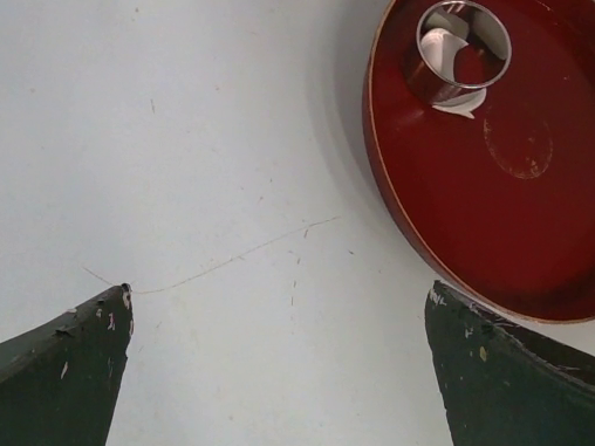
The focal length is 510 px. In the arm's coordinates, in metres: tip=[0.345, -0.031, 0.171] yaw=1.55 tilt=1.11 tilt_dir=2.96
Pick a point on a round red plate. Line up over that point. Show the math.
Round red plate: at (528, 191)
Going straight down, the gripper lands at: (196, 320)
Gap right in the image ≈ 0.261 m
Gap up in the image ≈ 0.103 m
Image right, in the arm's axes = (cos(yaw), sin(yaw)) = (cos(1.55), sin(1.55)) = (0.021, 1.000)
Image up, in the arm's axes = (-sin(yaw), cos(yaw)) = (-1.000, 0.021)
Move = gap right · image right + gap up · image up = 0.261 · (0.021, 1.000) + 0.103 · (-1.000, 0.021) = (-0.098, 0.263) m
New position = tip + move = (0.345, -0.031) + (-0.098, 0.263) = (0.247, 0.232) m
Distance to move = √((-0.098)² + 0.263²) = 0.281 m
Lined up to begin with (within 0.02 m)? 0.281 ≥ 0.02, so no
